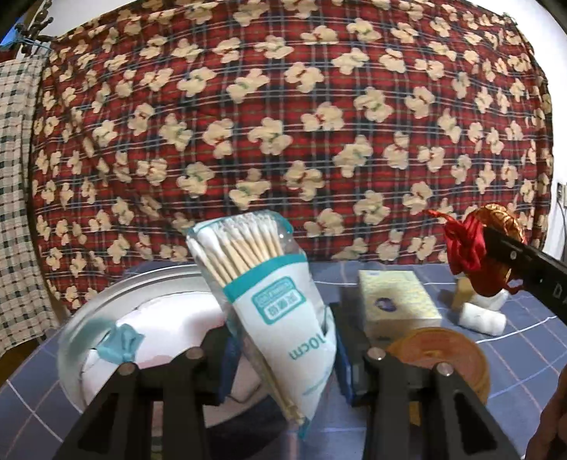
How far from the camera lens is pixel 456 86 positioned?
13.89 inches

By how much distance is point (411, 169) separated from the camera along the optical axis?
0.422m

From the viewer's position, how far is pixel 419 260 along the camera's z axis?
0.492m

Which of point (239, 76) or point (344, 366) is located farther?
point (239, 76)

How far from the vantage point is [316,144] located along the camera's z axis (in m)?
0.409

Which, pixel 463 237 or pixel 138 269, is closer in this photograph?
pixel 463 237

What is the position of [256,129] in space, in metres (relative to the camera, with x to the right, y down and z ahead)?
(-0.049, -0.185, 0.404)

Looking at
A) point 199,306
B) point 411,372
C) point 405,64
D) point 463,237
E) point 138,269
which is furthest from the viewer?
point 138,269

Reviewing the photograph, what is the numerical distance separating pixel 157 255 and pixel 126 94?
1.318ft

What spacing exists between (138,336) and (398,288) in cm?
33.9

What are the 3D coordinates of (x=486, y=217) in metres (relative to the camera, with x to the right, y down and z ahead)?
(0.146, -0.013, 0.123)

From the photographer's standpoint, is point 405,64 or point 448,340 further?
point 405,64

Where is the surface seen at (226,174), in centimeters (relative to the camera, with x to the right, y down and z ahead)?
(-10.9, -10.7, 43.2)

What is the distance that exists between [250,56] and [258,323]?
0.494m

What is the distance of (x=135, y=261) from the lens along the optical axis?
52.6cm

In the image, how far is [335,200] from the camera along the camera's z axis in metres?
0.444

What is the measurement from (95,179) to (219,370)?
0.649 metres

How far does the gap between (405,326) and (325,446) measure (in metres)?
0.150

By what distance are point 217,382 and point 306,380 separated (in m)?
0.032

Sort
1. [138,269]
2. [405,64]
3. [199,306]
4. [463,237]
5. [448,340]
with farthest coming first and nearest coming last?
[138,269], [405,64], [199,306], [448,340], [463,237]

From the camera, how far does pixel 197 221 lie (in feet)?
1.533

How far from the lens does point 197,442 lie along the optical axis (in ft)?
0.119

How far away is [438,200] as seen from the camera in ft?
1.456
